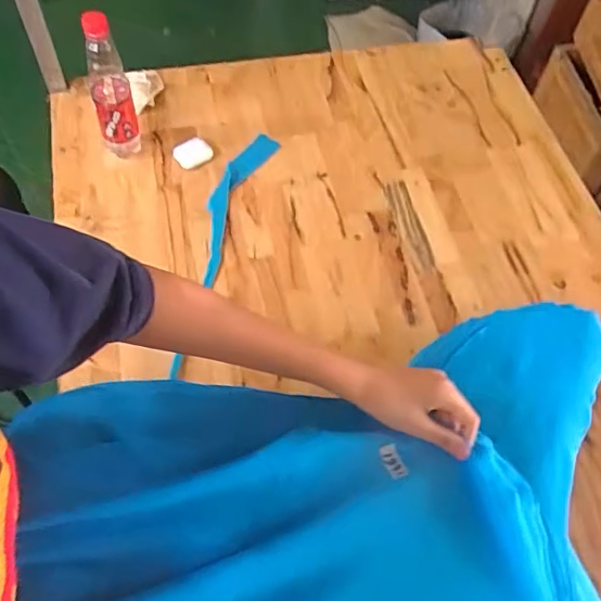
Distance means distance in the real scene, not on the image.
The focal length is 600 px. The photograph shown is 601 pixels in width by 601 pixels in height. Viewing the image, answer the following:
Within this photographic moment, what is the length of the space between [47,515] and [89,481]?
0.043 m

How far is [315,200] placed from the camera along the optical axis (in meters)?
0.909

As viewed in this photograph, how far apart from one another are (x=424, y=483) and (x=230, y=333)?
0.731 feet

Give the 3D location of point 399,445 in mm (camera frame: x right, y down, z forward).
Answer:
(93, 136, 563)

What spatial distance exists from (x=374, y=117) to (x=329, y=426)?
64.6 centimetres

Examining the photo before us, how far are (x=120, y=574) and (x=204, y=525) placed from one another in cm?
7.8

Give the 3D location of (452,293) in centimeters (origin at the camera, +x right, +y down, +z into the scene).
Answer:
(21.0, -1.0, 83.5)

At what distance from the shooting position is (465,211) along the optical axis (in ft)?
3.026

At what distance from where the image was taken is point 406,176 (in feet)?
3.127

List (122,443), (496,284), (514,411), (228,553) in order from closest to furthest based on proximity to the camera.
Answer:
(228,553) < (122,443) < (514,411) < (496,284)

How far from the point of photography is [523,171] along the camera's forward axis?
3.148 feet

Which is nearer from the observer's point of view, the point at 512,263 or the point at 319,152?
the point at 512,263

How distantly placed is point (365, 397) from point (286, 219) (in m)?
0.402

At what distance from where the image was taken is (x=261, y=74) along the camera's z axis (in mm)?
1047

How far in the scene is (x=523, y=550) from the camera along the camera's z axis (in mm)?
529

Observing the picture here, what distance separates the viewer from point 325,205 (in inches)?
35.68

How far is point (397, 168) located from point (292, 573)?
657mm

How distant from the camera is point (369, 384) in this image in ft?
1.809

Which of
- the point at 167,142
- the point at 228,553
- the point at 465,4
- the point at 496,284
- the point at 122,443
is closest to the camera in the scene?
the point at 228,553

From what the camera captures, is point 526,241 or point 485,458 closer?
point 485,458

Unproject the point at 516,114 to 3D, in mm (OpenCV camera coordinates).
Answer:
(360, -309, 1020)

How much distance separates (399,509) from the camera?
1.750 feet

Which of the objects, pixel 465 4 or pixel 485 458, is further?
pixel 465 4
